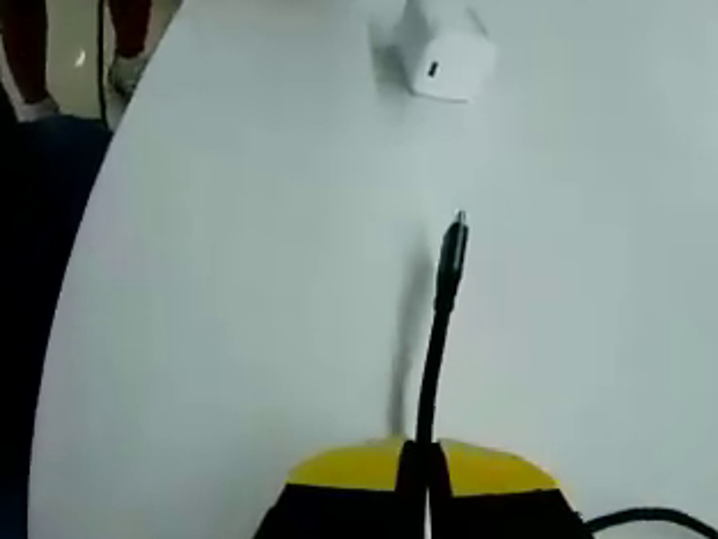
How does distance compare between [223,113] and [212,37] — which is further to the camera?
[212,37]

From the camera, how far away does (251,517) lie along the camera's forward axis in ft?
0.376

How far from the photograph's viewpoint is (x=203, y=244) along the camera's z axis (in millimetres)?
154

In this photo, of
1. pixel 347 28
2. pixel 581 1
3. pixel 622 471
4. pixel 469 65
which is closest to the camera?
pixel 622 471

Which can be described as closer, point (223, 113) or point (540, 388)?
point (540, 388)

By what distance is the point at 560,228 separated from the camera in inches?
7.66

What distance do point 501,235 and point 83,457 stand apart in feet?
0.541

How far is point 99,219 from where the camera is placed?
14.9cm

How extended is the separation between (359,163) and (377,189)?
14 millimetres

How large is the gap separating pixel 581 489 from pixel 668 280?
0.115 meters

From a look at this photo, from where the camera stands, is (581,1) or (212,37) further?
(581,1)

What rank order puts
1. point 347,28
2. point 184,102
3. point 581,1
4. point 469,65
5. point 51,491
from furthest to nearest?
point 581,1
point 347,28
point 469,65
point 184,102
point 51,491

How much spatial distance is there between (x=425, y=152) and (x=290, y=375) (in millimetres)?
112

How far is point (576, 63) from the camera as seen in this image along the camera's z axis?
28.6 cm

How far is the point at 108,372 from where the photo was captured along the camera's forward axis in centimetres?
12.5

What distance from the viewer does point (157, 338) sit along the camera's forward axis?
0.440 feet

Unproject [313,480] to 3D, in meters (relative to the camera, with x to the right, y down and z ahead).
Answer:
(-0.010, 0.043, 0.092)

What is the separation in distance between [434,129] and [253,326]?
12.2cm

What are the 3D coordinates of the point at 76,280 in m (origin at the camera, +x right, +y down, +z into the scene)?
(-0.090, 0.005, 0.136)

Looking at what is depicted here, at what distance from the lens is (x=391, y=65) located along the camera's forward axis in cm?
22.8

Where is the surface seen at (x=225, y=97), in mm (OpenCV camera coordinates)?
(-58, -71, 191)

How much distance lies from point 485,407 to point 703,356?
11.6 cm

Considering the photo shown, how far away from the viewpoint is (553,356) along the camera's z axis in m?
0.160
